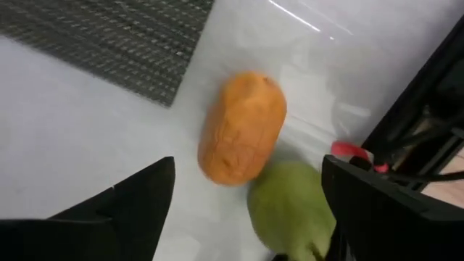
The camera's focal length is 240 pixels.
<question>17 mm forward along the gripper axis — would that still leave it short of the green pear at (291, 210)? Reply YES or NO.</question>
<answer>YES.</answer>
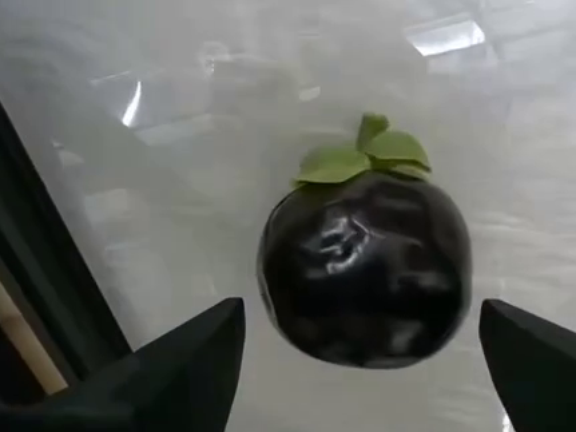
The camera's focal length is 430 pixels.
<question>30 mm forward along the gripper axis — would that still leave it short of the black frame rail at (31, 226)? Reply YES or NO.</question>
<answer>YES.</answer>
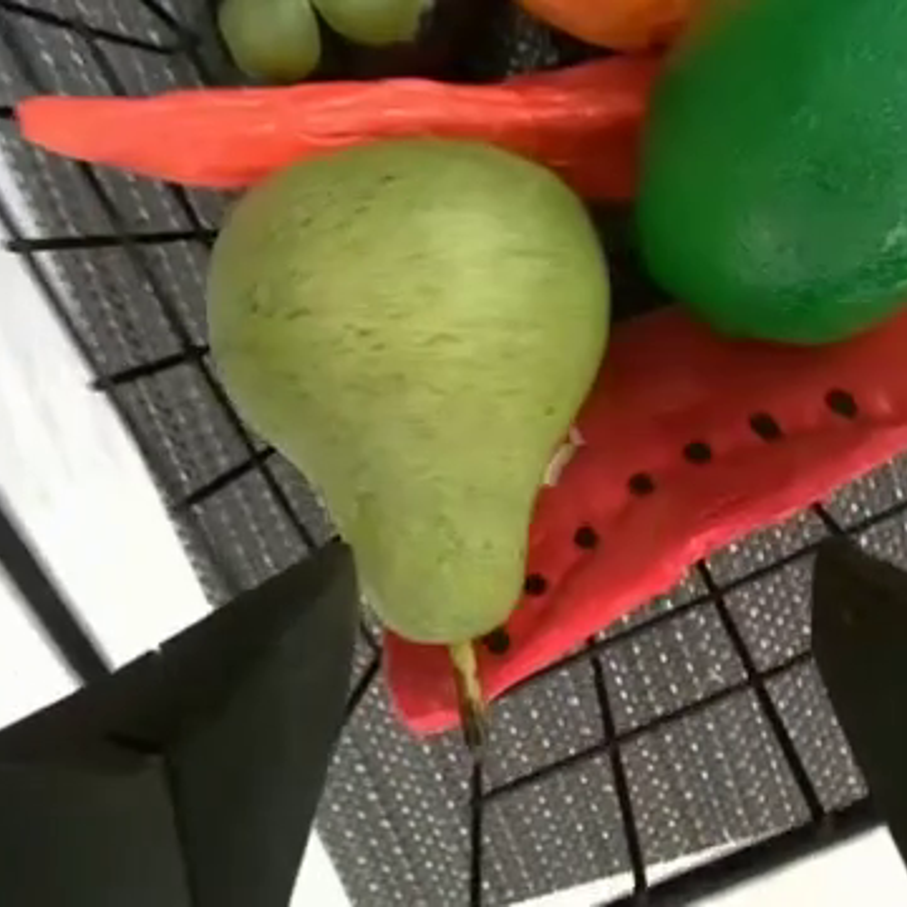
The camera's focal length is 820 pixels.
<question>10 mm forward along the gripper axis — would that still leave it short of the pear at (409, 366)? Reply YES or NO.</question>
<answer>YES.</answer>
